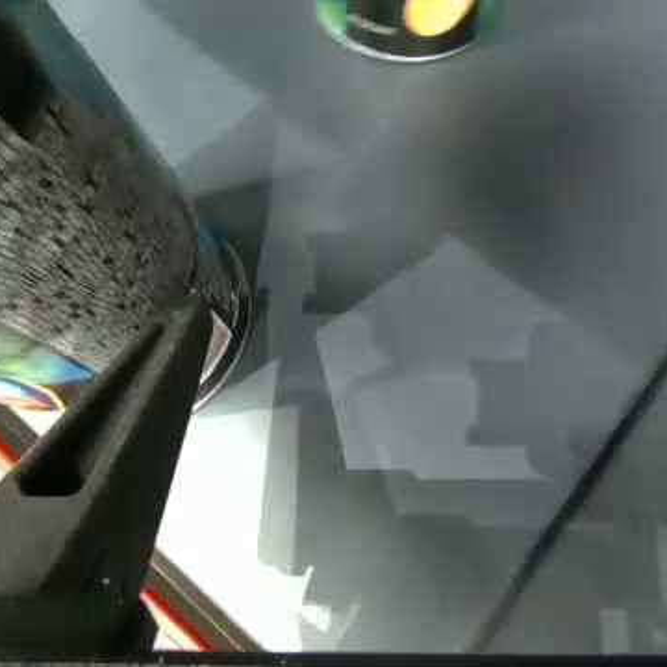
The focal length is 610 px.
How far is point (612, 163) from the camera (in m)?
0.201
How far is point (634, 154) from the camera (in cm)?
20.3
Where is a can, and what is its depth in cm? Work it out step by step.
Location: (408, 30)
Edge pixels: (327, 31), (482, 31)
Size in pixels = 482 - 327 = 155 px
Physical size ≈ 5.5 cm
Depth = focal length × physical size / size in pixels = 610 × 5.5 / 155 = 21.6 cm
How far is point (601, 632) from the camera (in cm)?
15.5
